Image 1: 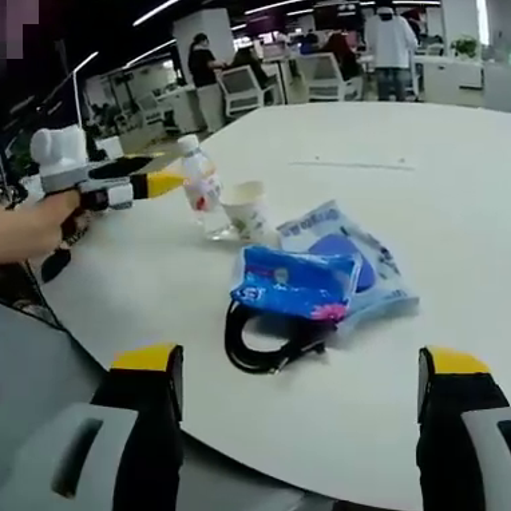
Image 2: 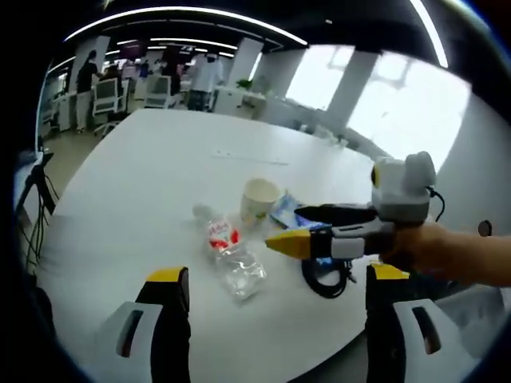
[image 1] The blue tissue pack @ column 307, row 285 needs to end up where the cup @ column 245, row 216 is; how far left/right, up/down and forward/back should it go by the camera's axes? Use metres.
Left: 0.085 meters, up: 0.081 meters, forward: 0.092 meters.
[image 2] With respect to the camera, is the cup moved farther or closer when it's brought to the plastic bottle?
Closer.
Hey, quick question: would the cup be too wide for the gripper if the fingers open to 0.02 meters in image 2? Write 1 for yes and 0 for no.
1
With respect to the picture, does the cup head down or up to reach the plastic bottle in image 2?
Down.
